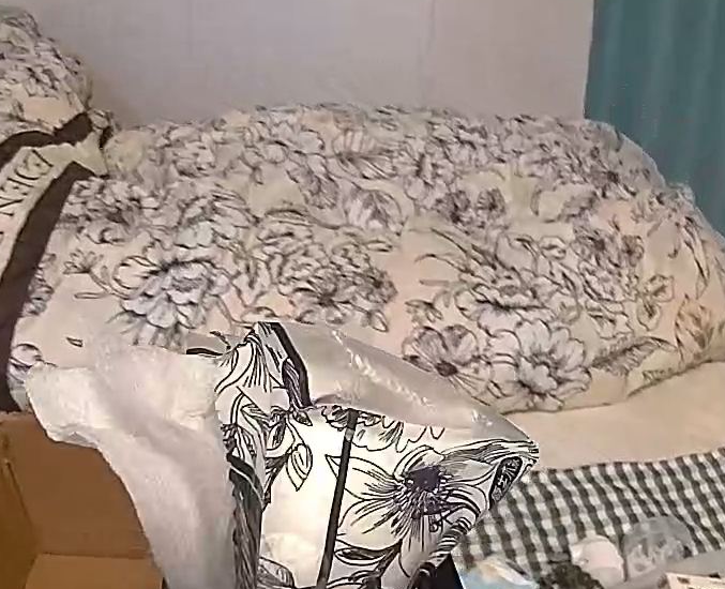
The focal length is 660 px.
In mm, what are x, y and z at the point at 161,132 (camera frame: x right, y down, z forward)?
(-310, -262, 987)

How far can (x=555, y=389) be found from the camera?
71.7 centimetres

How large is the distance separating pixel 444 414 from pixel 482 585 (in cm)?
42.4

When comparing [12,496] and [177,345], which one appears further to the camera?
[177,345]

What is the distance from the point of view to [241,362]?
0.344 ft

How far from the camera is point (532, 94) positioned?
51.80 inches

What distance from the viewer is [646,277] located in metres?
0.795

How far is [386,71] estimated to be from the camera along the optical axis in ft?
4.209

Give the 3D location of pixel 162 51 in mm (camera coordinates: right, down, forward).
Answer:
(-392, -502, 1234)

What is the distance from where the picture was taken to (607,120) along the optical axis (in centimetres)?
138.4

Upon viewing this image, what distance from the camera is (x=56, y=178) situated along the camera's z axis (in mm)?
712

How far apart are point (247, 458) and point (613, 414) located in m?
0.714

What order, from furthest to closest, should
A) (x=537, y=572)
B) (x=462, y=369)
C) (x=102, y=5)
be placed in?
(x=102, y=5) → (x=462, y=369) → (x=537, y=572)

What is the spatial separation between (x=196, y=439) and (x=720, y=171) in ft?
5.431

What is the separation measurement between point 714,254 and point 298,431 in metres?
0.922

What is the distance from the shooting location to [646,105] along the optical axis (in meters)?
1.370

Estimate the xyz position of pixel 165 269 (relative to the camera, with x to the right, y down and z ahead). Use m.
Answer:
(-0.200, -0.029, 0.655)

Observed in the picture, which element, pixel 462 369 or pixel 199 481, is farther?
pixel 462 369

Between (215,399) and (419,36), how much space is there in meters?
1.285

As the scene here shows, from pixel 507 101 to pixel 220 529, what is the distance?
134.7 centimetres

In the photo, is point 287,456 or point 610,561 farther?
point 610,561

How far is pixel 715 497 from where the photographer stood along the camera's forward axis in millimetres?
583

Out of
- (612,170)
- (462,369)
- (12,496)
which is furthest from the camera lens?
(612,170)
